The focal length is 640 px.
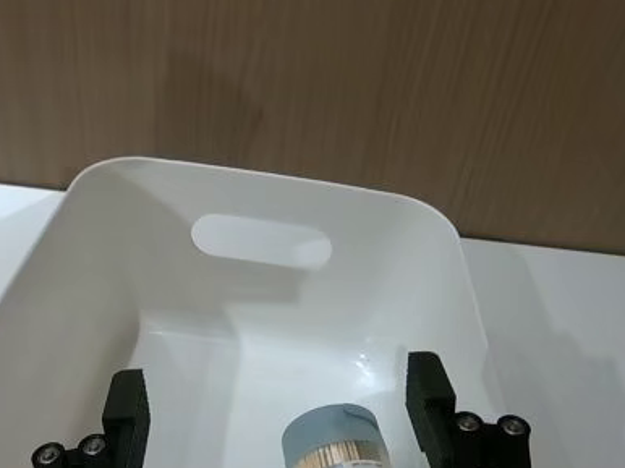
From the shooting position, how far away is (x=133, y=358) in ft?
1.238

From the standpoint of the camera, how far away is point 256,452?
34.5 cm

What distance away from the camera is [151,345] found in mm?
387

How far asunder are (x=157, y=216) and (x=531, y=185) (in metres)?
0.291

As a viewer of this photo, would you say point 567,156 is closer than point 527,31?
No

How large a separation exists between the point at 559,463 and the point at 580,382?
0.068 m

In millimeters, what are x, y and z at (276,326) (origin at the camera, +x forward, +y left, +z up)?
(396, 23, -56)

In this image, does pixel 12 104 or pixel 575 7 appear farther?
pixel 12 104

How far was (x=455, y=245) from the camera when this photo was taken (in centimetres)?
32.3

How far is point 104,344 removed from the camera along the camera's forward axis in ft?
1.192

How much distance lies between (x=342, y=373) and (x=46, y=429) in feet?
0.565

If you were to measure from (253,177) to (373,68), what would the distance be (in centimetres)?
14.5

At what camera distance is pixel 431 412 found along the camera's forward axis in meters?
0.155

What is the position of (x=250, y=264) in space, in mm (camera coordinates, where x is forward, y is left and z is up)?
(369, 36, -17)

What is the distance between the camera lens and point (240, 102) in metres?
0.447

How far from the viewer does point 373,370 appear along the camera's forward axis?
0.393m

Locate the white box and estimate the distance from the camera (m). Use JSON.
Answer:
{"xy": [80, 310], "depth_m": 0.329}

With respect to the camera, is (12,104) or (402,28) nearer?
(402,28)
